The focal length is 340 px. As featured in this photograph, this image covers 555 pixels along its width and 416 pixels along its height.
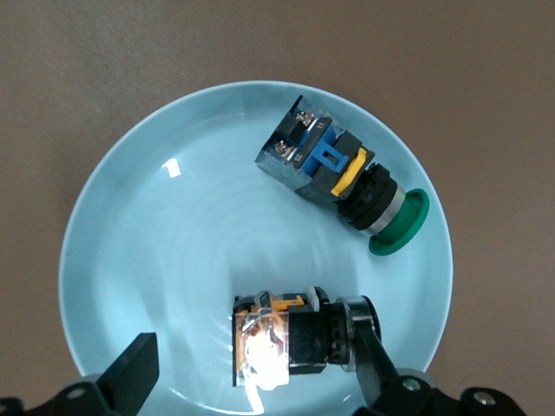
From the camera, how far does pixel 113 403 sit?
0.361 ft

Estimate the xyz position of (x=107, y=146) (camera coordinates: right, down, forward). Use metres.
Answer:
(-0.085, -0.032, 0.164)

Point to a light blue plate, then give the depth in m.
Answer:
(131, 225), 0.163 m

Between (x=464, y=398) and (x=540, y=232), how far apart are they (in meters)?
0.150

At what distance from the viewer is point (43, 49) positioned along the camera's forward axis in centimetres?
16.0

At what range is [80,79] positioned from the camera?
0.162 meters

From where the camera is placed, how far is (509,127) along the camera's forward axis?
7.70 inches

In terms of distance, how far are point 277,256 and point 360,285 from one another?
0.158 ft

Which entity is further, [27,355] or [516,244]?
[516,244]

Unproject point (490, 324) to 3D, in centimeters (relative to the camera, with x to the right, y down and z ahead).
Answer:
(12.3, 6.6, 19.6)

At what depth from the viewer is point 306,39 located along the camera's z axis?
0.178 m

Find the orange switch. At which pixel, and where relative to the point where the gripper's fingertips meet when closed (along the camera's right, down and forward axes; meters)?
(290,341), offset (0.015, -0.006, -0.017)

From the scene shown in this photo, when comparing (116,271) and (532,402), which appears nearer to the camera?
(116,271)

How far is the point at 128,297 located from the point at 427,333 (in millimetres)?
153

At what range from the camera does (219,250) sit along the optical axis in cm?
17.0

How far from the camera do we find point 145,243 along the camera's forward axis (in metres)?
0.165

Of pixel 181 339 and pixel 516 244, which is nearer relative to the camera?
pixel 181 339

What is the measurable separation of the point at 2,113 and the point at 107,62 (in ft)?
0.176

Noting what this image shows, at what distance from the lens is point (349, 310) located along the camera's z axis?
153 millimetres
